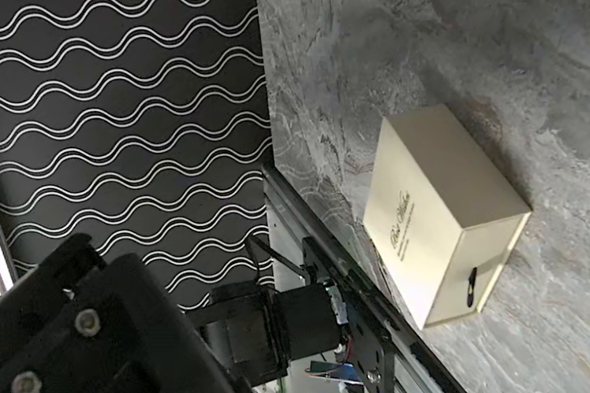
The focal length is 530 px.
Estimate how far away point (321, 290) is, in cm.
52.0
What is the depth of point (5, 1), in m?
0.614
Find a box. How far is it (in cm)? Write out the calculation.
Location: (446, 216)
Opposite edges: (394, 116), (487, 298)
Span in pixels = sqrt((487 - 394)^2 + (298 - 116)^2) = 204 px
Real span ≈ 10.1 cm
Depth = focal length * real span / span in pixels = 530 * 10.1 / 204 = 26.2 cm
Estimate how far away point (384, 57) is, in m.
0.341
